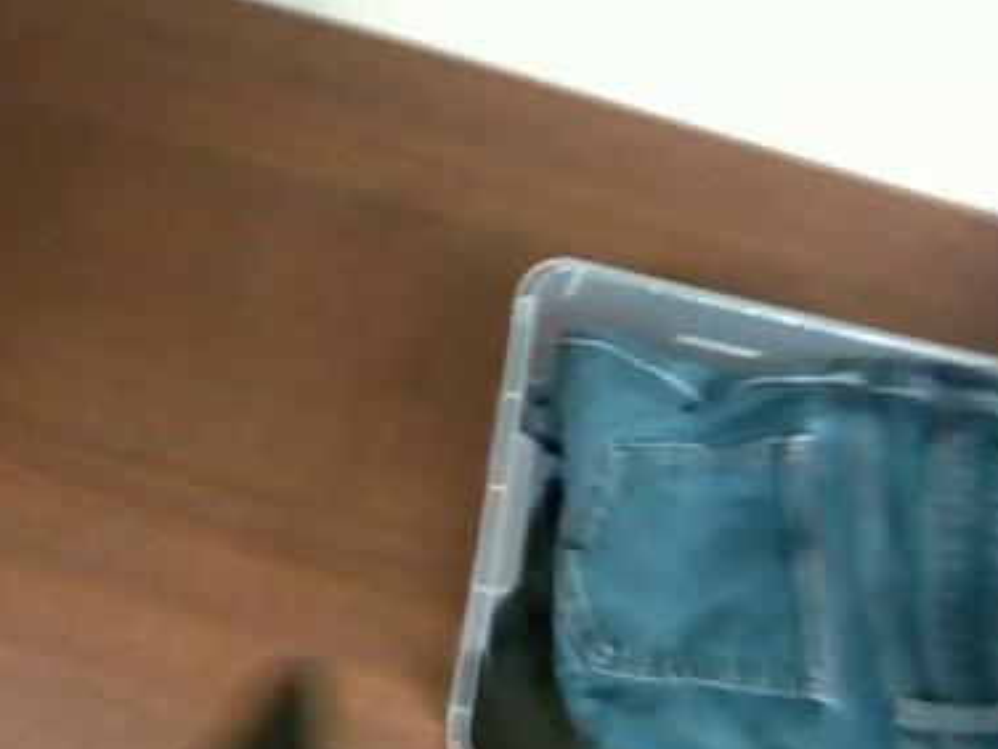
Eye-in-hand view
(1) What lateral correction lines the TCP up with the blue garment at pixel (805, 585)? Tell me briefly.
Solution: About 21.2 centimeters right.
